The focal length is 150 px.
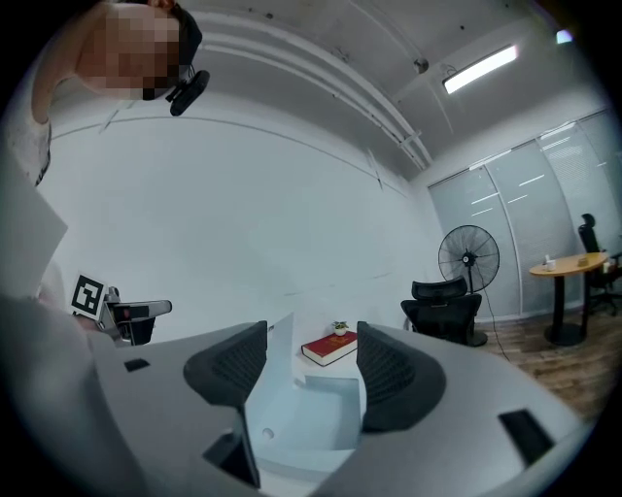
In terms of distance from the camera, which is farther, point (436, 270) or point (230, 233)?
point (436, 270)

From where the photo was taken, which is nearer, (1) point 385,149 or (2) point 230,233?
(2) point 230,233

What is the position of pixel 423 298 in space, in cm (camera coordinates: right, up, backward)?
(69.5, -29.1, -74.8)

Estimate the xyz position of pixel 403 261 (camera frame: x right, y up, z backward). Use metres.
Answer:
(0.985, -0.108, -1.388)

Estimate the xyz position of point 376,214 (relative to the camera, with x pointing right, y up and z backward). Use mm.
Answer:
(626, 353, -1290)

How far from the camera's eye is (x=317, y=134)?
3.739 ft

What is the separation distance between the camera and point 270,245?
2.280 feet

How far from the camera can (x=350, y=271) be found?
932mm

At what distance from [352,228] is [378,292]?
1.747ft

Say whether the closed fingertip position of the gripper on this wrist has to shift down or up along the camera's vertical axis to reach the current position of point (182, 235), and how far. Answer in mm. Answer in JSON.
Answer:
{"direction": "up", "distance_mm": 119}

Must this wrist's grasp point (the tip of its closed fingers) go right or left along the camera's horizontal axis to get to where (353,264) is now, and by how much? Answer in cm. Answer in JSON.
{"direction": "right", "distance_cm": 29.7}

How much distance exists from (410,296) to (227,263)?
5.441 feet

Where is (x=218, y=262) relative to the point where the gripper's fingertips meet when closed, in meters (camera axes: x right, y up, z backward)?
(-0.376, 0.006, -0.445)

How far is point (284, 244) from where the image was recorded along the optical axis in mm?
733

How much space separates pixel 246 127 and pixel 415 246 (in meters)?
2.164

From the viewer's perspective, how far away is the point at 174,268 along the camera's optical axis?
452mm

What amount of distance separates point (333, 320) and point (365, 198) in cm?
107.2

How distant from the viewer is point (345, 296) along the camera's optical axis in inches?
33.96

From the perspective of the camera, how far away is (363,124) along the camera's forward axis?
183.0 cm

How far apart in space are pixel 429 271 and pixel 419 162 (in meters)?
1.765

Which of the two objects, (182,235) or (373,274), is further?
(373,274)

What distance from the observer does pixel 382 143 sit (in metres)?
2.082

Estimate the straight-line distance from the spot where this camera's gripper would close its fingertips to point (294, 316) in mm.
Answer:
626

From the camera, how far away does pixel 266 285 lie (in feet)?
2.094

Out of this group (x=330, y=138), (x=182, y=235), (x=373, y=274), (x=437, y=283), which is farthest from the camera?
(x=330, y=138)

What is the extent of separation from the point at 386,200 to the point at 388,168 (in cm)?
79.1

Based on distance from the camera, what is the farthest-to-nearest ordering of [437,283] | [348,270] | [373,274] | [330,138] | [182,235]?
[330,138]
[373,274]
[348,270]
[437,283]
[182,235]
